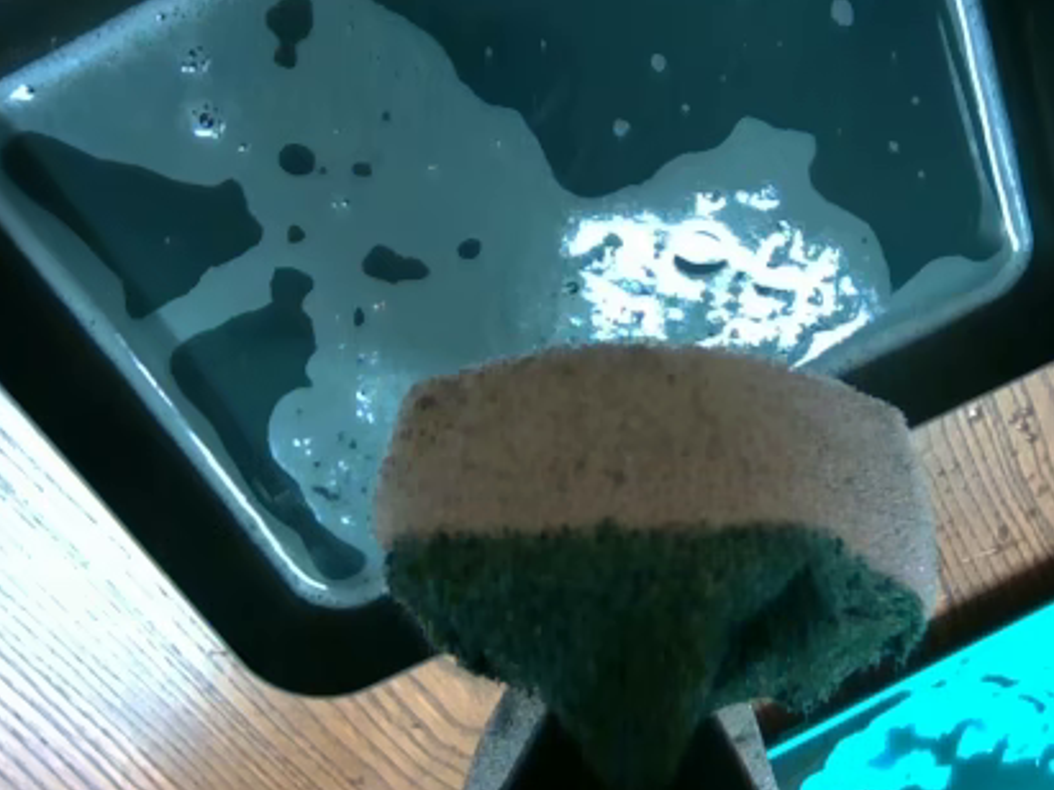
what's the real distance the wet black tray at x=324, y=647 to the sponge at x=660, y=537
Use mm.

approximately 215 mm

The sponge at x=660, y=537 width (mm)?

approximately 50 mm

